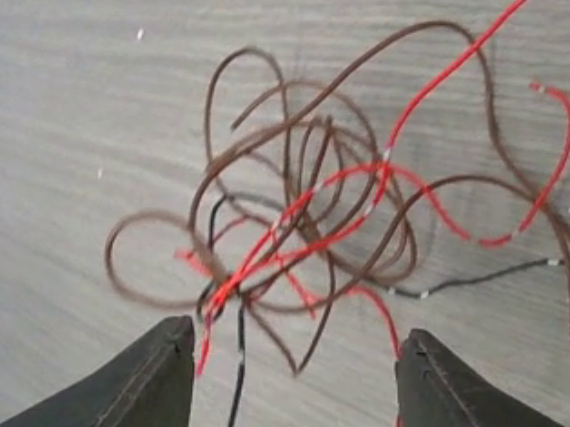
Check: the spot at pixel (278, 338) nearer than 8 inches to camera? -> No
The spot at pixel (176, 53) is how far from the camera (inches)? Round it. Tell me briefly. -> The depth of the spot at pixel (176, 53) is 12 inches.
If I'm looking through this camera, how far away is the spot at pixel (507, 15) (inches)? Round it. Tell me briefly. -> The spot at pixel (507, 15) has a depth from the camera of 8 inches.
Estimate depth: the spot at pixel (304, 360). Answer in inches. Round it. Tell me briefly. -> From where the picture was taken, the spot at pixel (304, 360) is about 11 inches away.
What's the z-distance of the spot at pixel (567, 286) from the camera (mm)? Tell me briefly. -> Measured from the camera, the spot at pixel (567, 286) is 199 millimetres away.
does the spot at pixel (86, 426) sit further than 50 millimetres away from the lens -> Yes
